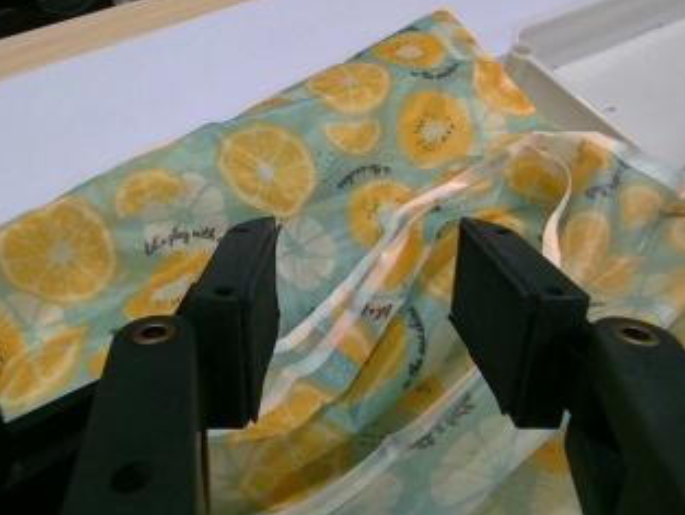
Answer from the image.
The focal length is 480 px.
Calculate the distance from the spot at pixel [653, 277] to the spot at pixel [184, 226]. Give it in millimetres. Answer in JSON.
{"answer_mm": 199}
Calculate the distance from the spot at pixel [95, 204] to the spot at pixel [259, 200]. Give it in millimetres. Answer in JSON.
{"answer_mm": 77}
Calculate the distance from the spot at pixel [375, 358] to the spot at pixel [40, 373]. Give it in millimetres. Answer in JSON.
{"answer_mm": 136}
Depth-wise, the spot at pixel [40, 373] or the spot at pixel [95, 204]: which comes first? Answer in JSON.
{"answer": "spot at pixel [40, 373]"}
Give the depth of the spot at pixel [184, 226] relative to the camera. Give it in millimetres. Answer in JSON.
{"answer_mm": 227}
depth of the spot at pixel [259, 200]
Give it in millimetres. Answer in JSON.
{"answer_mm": 236}
